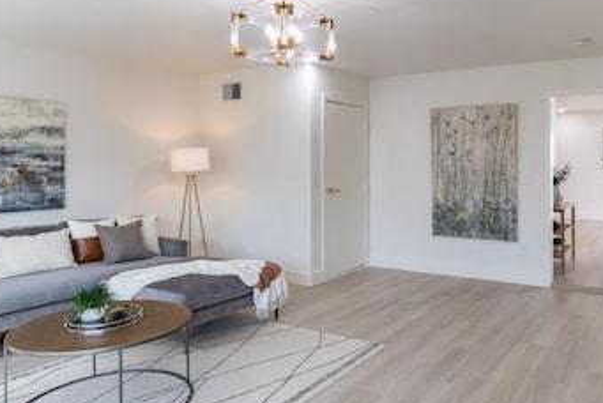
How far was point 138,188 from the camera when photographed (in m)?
5.82

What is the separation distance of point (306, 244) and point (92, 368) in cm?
254

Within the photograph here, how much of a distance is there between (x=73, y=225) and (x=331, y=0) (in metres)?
3.15

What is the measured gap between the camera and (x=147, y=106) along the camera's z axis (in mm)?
5854

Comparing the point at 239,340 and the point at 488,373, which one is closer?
the point at 488,373

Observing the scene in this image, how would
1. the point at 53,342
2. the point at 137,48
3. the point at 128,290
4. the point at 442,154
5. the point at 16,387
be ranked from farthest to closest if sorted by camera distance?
1. the point at 442,154
2. the point at 137,48
3. the point at 128,290
4. the point at 16,387
5. the point at 53,342

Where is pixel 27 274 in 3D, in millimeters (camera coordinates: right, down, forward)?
(-2062, 533, 4338)

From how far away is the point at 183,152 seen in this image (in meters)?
5.68

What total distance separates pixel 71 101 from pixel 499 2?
4.08 metres

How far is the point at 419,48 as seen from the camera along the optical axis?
15.0ft

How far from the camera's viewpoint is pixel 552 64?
16.4 ft

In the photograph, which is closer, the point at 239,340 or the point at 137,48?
the point at 239,340

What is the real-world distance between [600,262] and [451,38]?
405cm

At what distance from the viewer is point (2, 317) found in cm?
388

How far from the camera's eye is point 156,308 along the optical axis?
3.32m

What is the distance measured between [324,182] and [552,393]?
10.8 ft

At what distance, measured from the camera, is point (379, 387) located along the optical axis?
10.2 feet

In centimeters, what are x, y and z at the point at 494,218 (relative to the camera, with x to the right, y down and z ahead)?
(216, 18, 549)

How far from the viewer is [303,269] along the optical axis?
5.69 meters

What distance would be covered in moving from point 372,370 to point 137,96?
3.94 metres

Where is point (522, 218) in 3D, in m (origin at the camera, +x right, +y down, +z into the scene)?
(2.42, 0.18, 5.34)

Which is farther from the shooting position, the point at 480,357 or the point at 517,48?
the point at 517,48

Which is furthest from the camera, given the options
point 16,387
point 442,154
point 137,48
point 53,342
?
point 442,154
